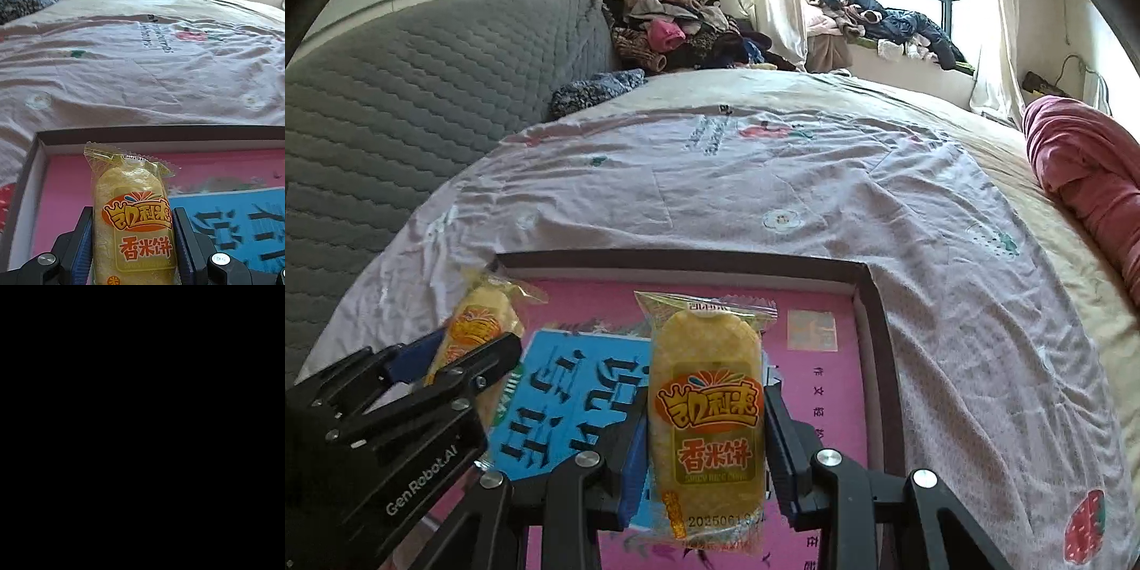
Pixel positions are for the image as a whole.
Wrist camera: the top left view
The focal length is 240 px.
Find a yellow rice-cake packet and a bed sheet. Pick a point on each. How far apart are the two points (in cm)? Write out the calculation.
Yellow rice-cake packet: at (134, 235), depth ~ 9.9 cm
Bed sheet: at (140, 80), depth ~ 30.5 cm
Difference across the image ~ 13.0 cm
Depth difference = 30.5 - 9.9 = 20.6 cm
Total distance = sqrt(difference across the image**2 + depth difference**2) = sqrt(13.0**2 + 20.6**2) = 24.4 cm
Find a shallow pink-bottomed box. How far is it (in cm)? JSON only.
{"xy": [171, 134], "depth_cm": 21.6}
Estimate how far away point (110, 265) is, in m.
0.09
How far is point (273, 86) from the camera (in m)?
0.30
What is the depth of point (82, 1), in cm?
85.5
